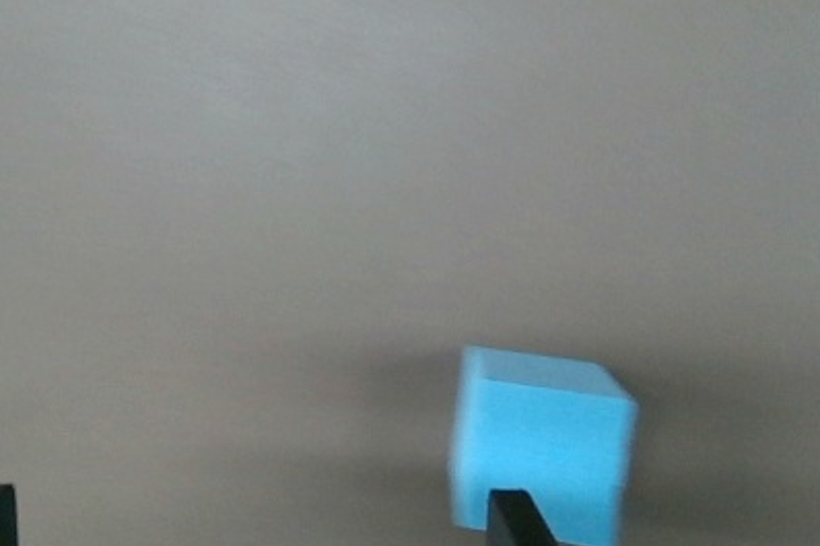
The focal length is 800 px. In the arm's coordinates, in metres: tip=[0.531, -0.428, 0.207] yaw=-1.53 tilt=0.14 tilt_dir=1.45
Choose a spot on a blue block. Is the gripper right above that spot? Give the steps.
Blue block: pixel (542, 423)
Where the gripper would land: (348, 303)
Error right in the image ≈ 0.081 m
Error up in the image ≈ -0.036 m
Image right, in the arm's axes = (cos(yaw), sin(yaw)) = (cos(-1.53), sin(-1.53)) = (0.041, -0.999)
Image up, in the arm's axes = (-sin(yaw), cos(yaw)) = (0.999, 0.041)
Move = error right × image right + error up × image up = 0.081 × (0.041, -0.999) + (-0.036) × (0.999, 0.041) = (-0.033, -0.082) m
New position = tip + move = (0.531, -0.428) + (-0.033, -0.082) = (0.498, -0.510) m
Length of the move = √((-0.033)² + (-0.082)²) = 0.088 m
Lined up (within 0.02 m)? 0.088 ≥ 0.02, so no
